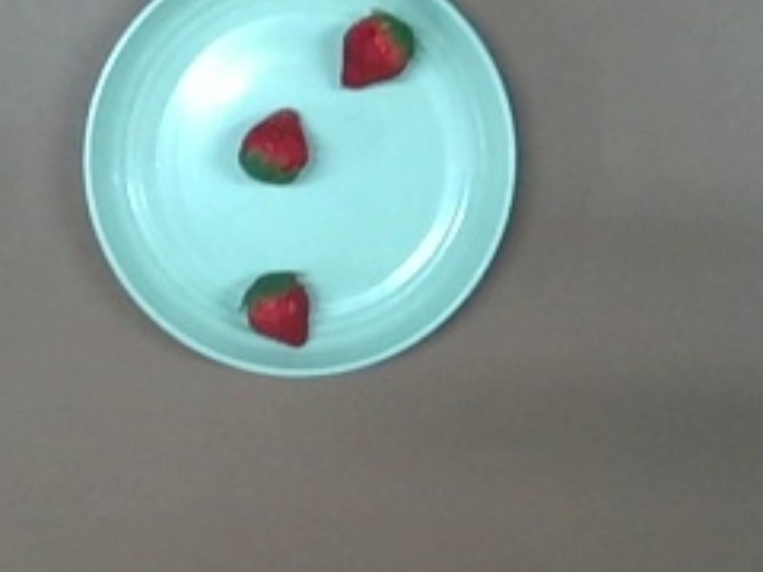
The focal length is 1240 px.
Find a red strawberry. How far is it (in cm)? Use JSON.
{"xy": [278, 303], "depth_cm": 57.2}
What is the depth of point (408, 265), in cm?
59.0
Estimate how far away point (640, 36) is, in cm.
57.5
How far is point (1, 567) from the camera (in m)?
0.628
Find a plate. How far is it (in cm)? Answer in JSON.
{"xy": [389, 224], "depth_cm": 58.8}
